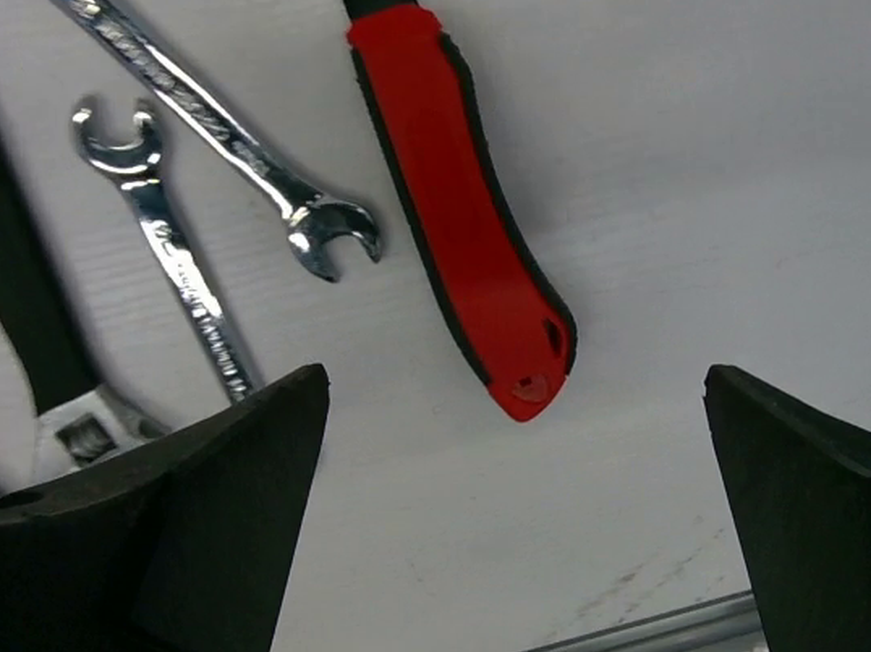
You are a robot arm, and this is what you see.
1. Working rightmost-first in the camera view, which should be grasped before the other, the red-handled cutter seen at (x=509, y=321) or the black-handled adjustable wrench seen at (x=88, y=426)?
the red-handled cutter
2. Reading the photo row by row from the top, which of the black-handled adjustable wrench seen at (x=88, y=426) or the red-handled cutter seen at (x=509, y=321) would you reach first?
the red-handled cutter
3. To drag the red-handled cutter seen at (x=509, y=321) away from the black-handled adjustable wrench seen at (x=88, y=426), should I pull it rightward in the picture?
yes
